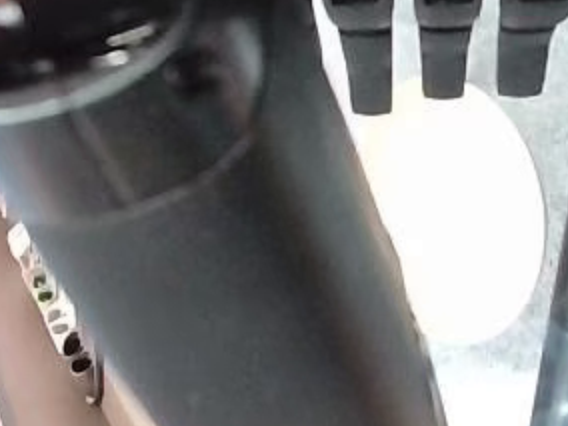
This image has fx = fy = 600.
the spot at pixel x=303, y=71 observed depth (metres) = 0.055
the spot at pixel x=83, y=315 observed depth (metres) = 0.063
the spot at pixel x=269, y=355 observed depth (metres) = 0.063
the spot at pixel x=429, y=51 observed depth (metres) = 0.168
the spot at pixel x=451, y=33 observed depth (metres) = 0.156
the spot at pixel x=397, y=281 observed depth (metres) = 0.077
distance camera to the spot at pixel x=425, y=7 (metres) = 0.145
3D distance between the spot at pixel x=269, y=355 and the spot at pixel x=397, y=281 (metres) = 0.022
